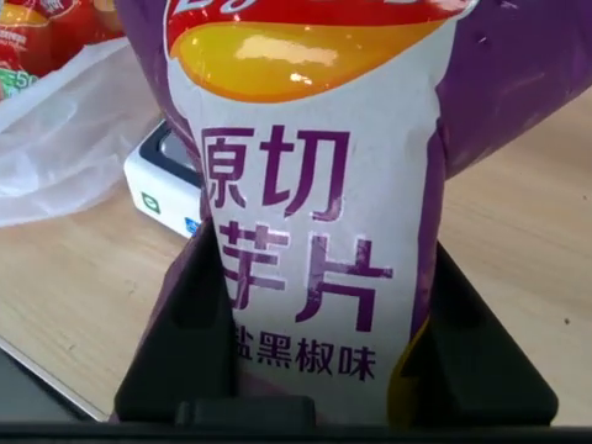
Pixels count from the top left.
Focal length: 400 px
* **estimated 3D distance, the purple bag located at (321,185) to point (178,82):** 0.037 m
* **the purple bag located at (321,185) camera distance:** 0.069 m
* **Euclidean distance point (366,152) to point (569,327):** 0.302 m
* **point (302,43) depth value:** 0.070 m
